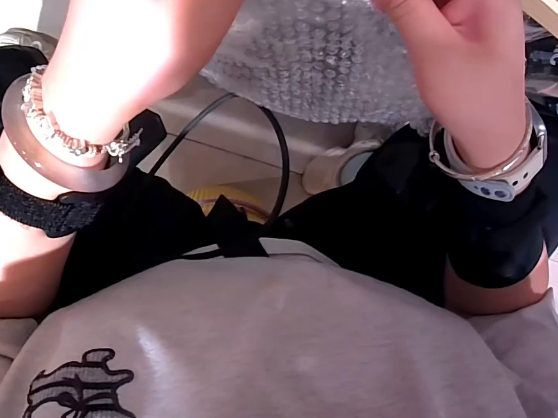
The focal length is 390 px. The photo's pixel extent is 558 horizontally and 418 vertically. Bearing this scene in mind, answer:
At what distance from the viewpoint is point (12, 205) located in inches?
5.74

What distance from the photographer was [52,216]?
0.16 metres

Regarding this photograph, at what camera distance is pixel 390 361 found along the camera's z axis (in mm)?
181

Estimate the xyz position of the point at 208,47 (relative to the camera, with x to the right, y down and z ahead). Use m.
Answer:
(-0.021, -0.052, 0.118)

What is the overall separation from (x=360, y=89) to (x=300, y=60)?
0.04m

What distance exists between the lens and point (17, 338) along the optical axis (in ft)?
0.59

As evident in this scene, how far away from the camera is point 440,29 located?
0.411 ft

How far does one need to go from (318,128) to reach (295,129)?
4.4 cm

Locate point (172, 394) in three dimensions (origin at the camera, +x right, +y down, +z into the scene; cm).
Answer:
(-3.8, 7.6, 14.2)

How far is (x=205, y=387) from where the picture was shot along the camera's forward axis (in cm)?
14.3

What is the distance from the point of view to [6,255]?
16.6 cm

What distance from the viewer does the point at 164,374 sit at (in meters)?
0.15

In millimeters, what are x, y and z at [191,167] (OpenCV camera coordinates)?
(-163, -78, 711)

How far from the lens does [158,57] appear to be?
0.11 metres

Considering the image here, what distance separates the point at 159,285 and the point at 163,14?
14.5cm
